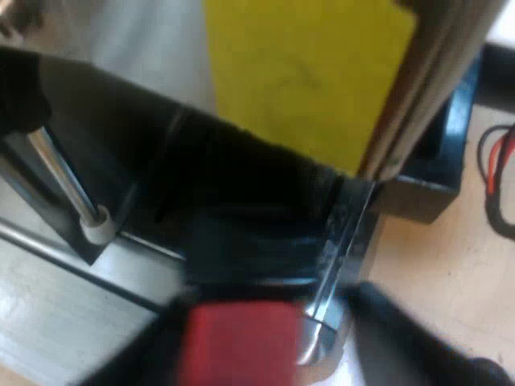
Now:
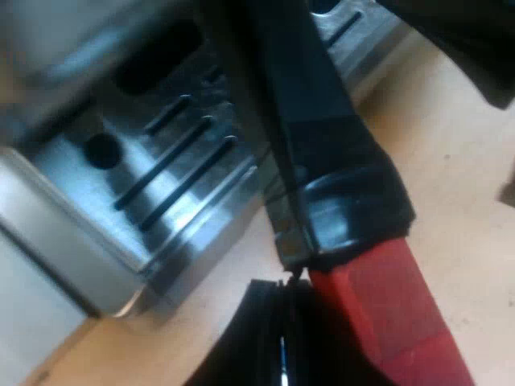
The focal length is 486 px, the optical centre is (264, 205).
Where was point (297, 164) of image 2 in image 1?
moved
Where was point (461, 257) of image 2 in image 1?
out of view
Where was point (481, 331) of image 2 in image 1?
out of view
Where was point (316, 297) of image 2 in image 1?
on the gripper
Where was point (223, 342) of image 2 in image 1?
on the gripper
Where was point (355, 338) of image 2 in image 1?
on the gripper
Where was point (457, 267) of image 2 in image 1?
out of view
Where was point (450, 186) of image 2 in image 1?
out of view
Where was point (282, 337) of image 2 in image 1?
on the gripper
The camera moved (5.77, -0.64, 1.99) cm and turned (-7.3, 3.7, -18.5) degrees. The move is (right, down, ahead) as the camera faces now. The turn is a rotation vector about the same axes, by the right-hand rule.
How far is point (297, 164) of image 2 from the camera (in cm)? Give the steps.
Same point in image 1: it moved, so can't triangulate
Depth ≈ 9.9 cm
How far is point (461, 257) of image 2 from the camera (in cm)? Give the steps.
Same point in image 1: out of view, so can't triangulate
Depth ≈ 32.6 cm
